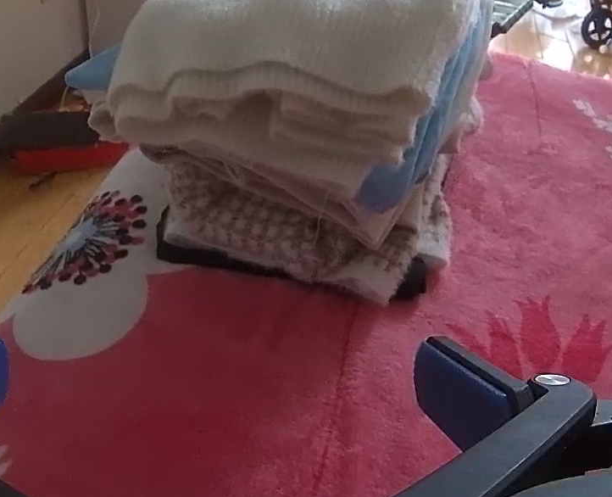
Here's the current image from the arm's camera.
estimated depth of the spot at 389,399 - 6.9 inches
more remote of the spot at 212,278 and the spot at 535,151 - the spot at 535,151
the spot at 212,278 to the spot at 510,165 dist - 6.4 inches
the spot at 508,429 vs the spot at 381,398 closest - the spot at 508,429
